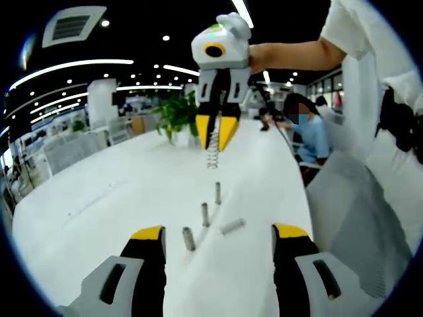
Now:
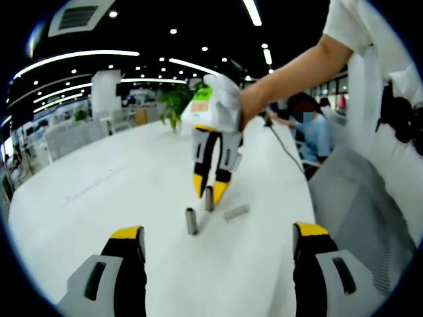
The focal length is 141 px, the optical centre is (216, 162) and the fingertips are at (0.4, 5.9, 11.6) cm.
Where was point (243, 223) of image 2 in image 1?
[239, 237]
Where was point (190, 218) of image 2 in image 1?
[187, 237]
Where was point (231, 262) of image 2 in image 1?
[228, 275]
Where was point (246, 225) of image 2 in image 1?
[242, 239]
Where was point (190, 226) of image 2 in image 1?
[188, 243]
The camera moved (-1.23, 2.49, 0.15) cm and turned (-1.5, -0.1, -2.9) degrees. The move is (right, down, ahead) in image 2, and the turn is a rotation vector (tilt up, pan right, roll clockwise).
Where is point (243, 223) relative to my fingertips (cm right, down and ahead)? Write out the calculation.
In image 1: (239, 237)
Lens distortion: too large to triangulate
Depth ≈ 24.2 cm
Right of the camera ≈ 5.0 cm
Down from the camera ≈ 11.5 cm
From the fingertips = (right, down, depth) − fingertips = (5.0, 11.5, 24.2) − (0.4, 5.9, 11.6) = (4.6, 5.6, 12.6) cm
Between the fingers? no
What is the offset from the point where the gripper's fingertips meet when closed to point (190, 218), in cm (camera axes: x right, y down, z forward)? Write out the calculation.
In image 1: (187, 237)
Lens distortion: too large to triangulate
Depth ≈ 19.7 cm
Right of the camera ≈ -3.9 cm
Down from the camera ≈ 8.6 cm
From the fingertips = (right, down, depth) − fingertips = (-3.9, 8.6, 19.7) − (0.4, 5.9, 11.6) = (-4.3, 2.7, 8.1) cm
Between the fingers? no
